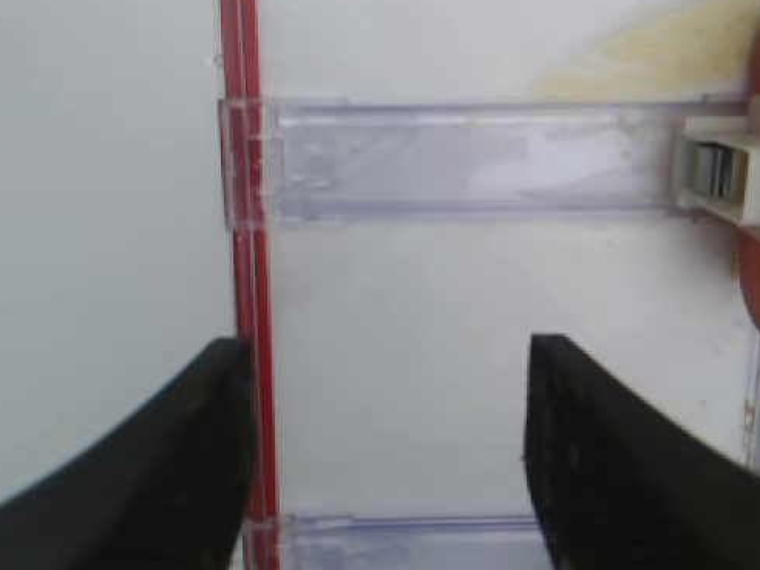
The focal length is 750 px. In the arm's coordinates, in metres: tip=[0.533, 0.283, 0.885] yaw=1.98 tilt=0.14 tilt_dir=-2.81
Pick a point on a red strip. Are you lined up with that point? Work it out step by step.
Red strip: at (255, 278)
Going straight down, the gripper lands at: (382, 218)
Error right in the image ≈ -0.040 m
Error up in the image ≈ -0.020 m
Image right, in the arm's axes = (cos(yaw), sin(yaw)) = (cos(1.98), sin(1.98)) = (-0.398, 0.917)
Image up, in the arm's axes = (-sin(yaw), cos(yaw)) = (-0.917, -0.398)
Move = error right × image right + error up × image up = -0.040 × (-0.398, 0.917) + (-0.020) × (-0.917, -0.398) = (0.034, -0.029) m
New position = tip + move = (0.533, 0.283) + (0.034, -0.029) = (0.567, 0.254) m
Distance to move = √(0.034² + (-0.029)²) = 0.045 m
Lined up (within 0.02 m)? 0.045 ≥ 0.02, so no
